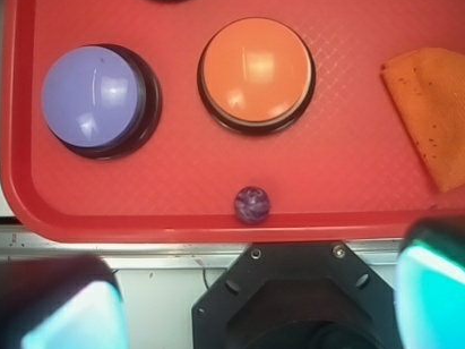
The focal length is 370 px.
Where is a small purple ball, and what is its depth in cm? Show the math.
Position in the image: (251, 202)
Edge pixels: (252, 187), (252, 223)
Size in pixels = 223 - 187 = 36 px
True size ≈ 2.5 cm
Distance from the camera = focal length * true size / size in pixels = 370 * 2.5 / 36 = 25.7 cm
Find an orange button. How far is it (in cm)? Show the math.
Position in the image: (256, 76)
Edge pixels: (255, 17), (255, 132)
Size in pixels = 132 - 17 = 115 px
True size ≈ 7.8 cm
Distance from the camera = focal length * true size / size in pixels = 370 * 7.8 / 115 = 25.1 cm
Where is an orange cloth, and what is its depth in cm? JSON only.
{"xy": [462, 115], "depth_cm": 26.3}
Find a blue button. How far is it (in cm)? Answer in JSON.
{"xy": [96, 98], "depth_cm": 25.0}
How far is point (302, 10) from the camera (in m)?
0.289
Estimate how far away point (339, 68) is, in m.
0.287
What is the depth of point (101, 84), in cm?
25.0
